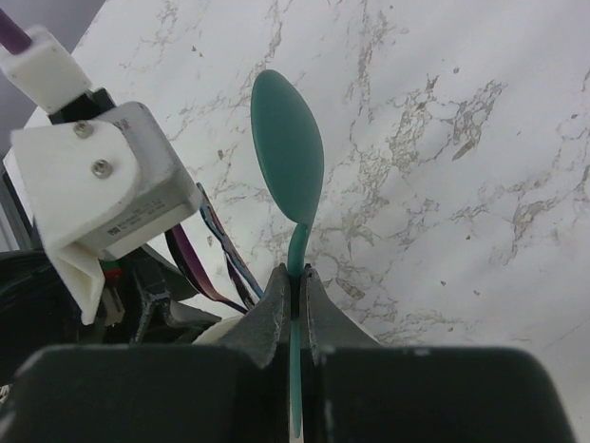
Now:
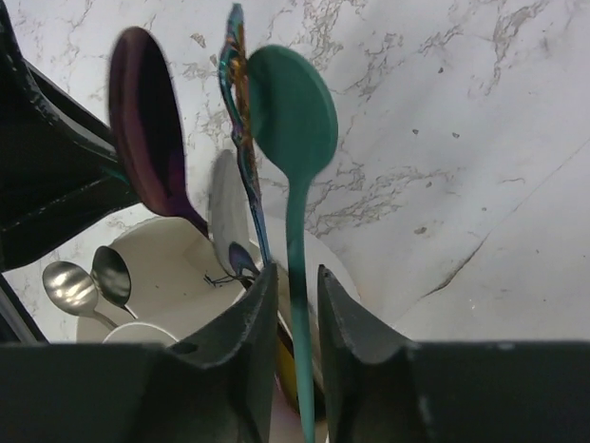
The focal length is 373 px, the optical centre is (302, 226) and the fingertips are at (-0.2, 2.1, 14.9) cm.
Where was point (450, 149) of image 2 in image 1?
[471, 304]
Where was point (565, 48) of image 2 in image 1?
[572, 241]
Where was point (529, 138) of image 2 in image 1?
[538, 307]
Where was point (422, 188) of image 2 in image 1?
[444, 331]
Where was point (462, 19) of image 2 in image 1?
[488, 200]
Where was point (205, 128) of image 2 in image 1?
[267, 244]
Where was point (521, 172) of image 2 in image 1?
[529, 334]
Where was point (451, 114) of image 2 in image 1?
[474, 275]
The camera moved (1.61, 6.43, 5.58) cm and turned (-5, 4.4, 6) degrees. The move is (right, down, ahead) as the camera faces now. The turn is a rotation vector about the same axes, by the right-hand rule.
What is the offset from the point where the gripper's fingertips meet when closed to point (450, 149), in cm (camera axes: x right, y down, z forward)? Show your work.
In image 1: (471, 304)
Lens distortion: small
Corrected for the turn = (471, 304) rotated by (5, -4.4, -6) degrees = (441, 253)
Disparity in y = 253 − 149 = 104 px
Pixels from centre = 253 − 226 = 27 px
Depth = (focal length × move down − pixels from centre × move ahead) ÷ disparity = (373 × 6.43 − 27 × 5.58) ÷ 104 = (2398.39 − 150.66) ÷ 104 = 2247.73 ÷ 104 = 21.6 cm
Right of the camera = (x − centre x) × depth ÷ focal length = (450 − 302) × 21.6 ÷ 373 = 8.6 cm
Down from the camera = (y − centre y) × depth ÷ focal length = (149 − 226) × 21.6 ÷ 373 = -4.5 cm
Offset = (right, down, depth) − fingertips = (8.6, -4.5, 21.6) − (-0.2, 2.1, 14.9) = (8.8, -6.6, 6.7) cm
Between the fingers? no
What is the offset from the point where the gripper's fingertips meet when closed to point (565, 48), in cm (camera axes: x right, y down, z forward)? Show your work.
In image 1: (572, 241)
Lens distortion: small
Corrected for the turn = (572, 241) rotated by (5, -4.4, -6) degrees = (530, 183)
Disparity in y = 183 − 48 = 135 px
Pixels from centre = 183 − 226 = -43 px
Depth = (focal length × move down − pixels from centre × move ahead) ÷ disparity = (373 × 6.43 − (-43) × 5.58) ÷ 135 = (2398.39 − (-239.94)) ÷ 135 = 2638.33 ÷ 135 = 19.5 cm
Right of the camera ≈ 13.9 cm
Down from the camera ≈ -9.4 cm
Offset = (right, down, depth) − fingertips = (13.9, -9.4, 19.5) − (-0.2, 2.1, 14.9) = (14.1, -11.5, 4.6) cm
Between the fingers? no
